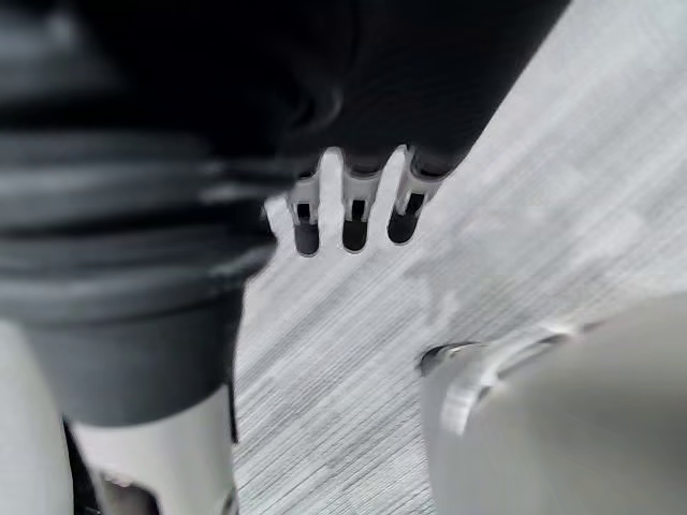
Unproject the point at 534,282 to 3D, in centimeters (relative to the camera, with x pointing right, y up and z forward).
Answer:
(29.1, -1.6, 46.8)

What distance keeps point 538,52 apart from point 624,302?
39.4 centimetres

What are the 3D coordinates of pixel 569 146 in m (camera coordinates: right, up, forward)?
(0.345, 0.183, 0.469)

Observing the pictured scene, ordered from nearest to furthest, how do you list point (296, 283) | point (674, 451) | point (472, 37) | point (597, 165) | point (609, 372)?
point (472, 37) < point (674, 451) < point (609, 372) < point (597, 165) < point (296, 283)

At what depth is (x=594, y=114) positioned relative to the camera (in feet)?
1.513

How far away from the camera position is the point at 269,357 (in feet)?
2.120

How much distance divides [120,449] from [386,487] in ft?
1.919

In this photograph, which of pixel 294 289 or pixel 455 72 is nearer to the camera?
pixel 455 72

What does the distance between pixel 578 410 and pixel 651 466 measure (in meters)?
0.038

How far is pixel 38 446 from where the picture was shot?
59.7 centimetres

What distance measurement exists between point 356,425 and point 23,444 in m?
0.605

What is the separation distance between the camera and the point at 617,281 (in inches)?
16.96

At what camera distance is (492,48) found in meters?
0.054

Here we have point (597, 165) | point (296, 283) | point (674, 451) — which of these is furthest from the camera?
point (296, 283)

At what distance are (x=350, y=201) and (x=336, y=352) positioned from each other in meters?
0.445

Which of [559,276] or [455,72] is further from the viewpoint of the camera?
[559,276]

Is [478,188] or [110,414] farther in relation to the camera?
[478,188]

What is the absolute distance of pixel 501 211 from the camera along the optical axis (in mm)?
494

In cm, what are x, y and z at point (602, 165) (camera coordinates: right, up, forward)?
(37.9, 14.9, 45.0)

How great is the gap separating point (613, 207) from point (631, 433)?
429mm

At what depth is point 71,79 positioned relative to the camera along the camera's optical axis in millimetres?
34

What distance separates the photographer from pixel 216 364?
63 millimetres

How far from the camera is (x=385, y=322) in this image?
21.80 inches
